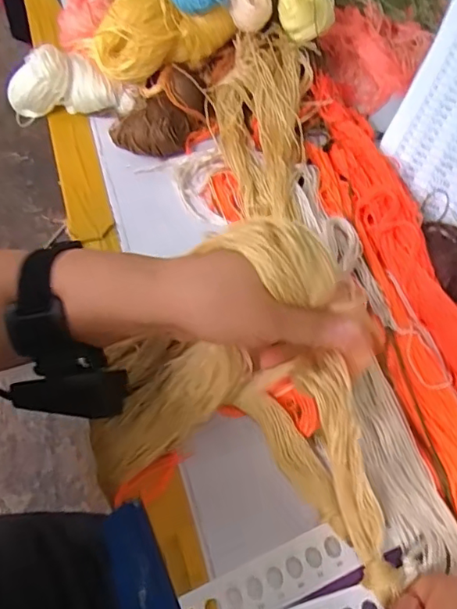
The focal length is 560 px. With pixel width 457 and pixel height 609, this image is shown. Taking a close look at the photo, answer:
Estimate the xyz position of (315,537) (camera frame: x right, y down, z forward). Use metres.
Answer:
(0.055, 0.145, 0.356)

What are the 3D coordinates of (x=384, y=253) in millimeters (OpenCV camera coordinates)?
(128, -42, 450)

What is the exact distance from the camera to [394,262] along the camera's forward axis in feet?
1.45

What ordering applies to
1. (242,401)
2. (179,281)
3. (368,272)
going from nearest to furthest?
(179,281), (242,401), (368,272)

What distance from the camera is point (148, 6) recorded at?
0.47m

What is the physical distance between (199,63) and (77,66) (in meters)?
0.12

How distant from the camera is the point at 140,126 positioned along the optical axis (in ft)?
1.68

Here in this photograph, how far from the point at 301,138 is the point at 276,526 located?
1.106 ft

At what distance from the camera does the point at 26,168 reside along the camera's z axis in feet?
4.67

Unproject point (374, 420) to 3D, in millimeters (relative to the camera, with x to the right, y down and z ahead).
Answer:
(100, 79, 382)

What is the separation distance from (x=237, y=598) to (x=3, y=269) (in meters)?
0.24

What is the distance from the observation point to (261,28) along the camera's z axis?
19.79 inches

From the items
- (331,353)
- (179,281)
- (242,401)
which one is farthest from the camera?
(242,401)

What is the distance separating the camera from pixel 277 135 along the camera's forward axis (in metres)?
0.50

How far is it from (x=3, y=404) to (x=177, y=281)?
81.5 cm

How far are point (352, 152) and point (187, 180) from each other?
154 millimetres

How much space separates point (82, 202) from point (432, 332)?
1.152 feet

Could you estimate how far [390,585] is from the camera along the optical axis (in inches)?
13.03

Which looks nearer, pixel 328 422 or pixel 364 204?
pixel 328 422

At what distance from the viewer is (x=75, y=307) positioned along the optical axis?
1.072 ft

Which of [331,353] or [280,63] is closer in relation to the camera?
[331,353]

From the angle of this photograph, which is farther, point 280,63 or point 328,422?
point 280,63

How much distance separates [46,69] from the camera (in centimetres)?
53.3
